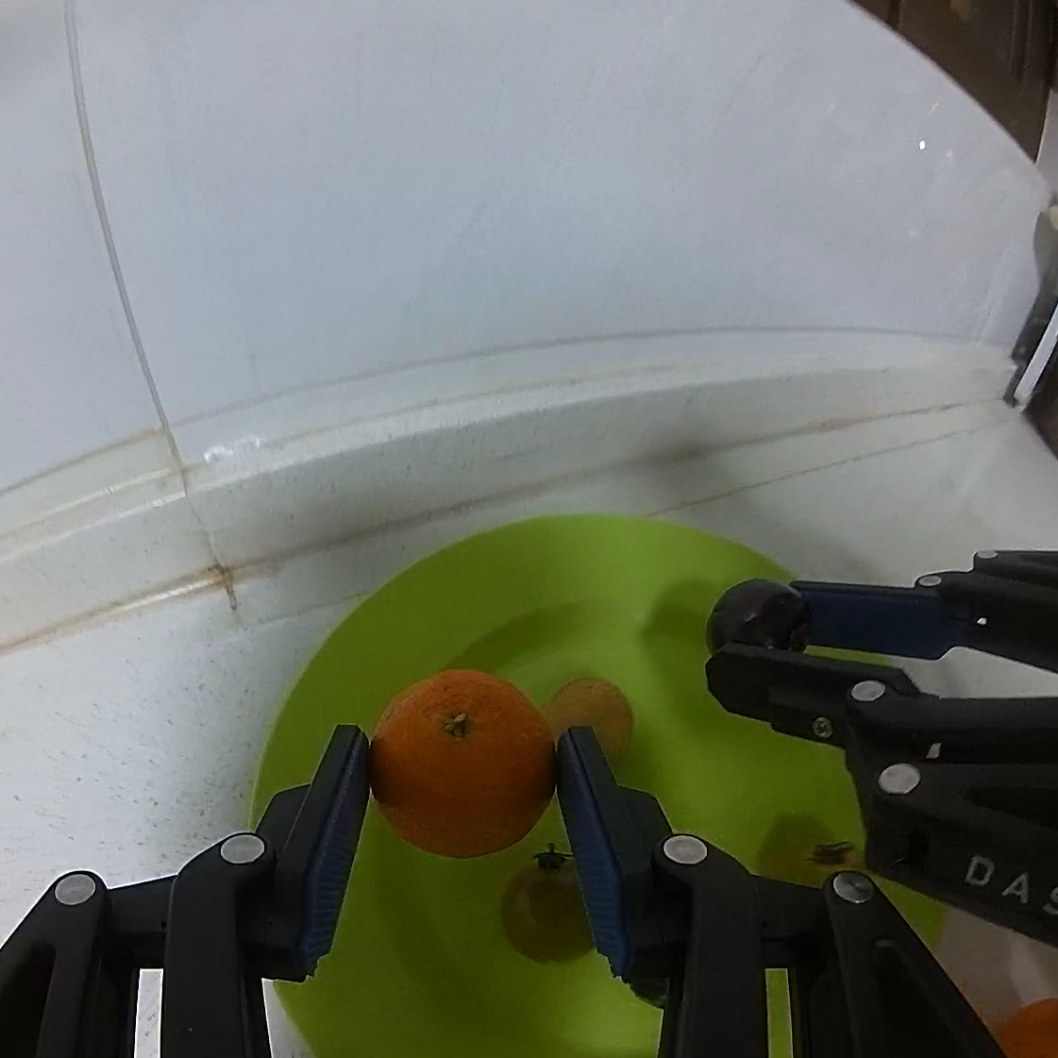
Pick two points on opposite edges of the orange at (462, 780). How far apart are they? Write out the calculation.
Real size ≈ 3.9 cm
Endpoints: (462, 669), (462, 858)
Apparent size = 858 − 669 = 189 px
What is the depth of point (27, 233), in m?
0.104
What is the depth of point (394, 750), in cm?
10.9
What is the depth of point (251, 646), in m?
0.197
